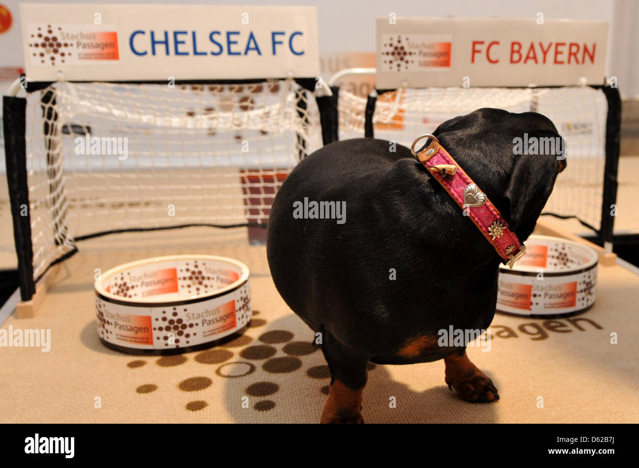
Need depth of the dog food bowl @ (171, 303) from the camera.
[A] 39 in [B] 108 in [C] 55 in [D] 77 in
A
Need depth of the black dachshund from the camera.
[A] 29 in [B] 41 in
A
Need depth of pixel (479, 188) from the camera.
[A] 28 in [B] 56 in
A
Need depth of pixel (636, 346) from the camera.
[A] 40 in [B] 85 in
A
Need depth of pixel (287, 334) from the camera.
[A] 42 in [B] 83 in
A
